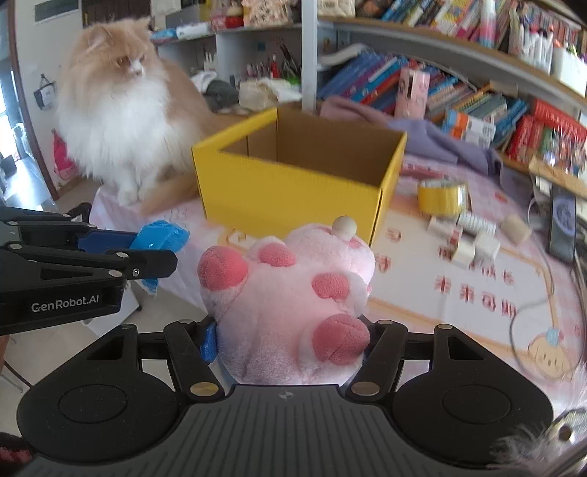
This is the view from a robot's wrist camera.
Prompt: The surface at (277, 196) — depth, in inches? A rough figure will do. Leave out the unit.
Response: 12

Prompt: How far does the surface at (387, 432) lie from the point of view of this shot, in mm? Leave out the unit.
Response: 42

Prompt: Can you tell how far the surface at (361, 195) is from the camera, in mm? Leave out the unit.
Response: 249

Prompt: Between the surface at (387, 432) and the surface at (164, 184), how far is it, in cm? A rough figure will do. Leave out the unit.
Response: 47

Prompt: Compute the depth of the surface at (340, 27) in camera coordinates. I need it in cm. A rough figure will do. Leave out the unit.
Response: 66

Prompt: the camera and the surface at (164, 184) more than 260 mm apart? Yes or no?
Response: yes

